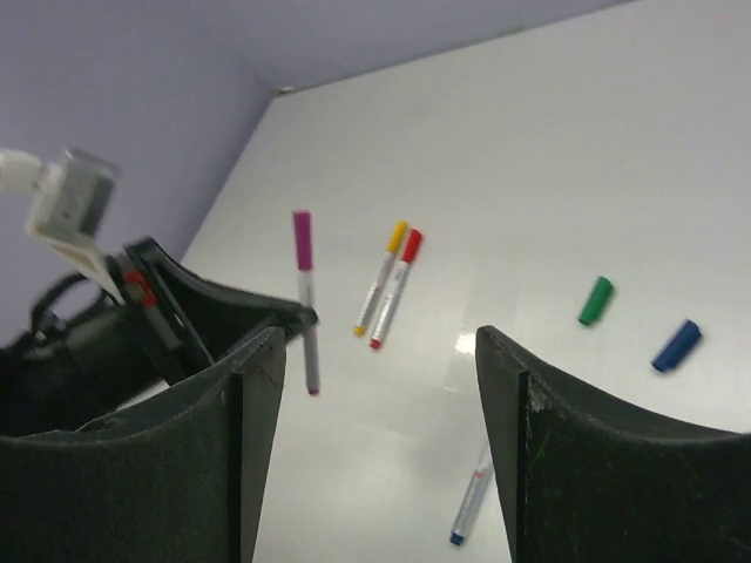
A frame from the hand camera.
In a 180-degree rotated copy of this photo, is the gripper to the right of the small blue pen cap located at (687,337)?
A) yes
B) no
A

If you stood in front of the camera looking at it, would the small blue pen cap located at (687,337) be on your left?
A) yes
B) no
A

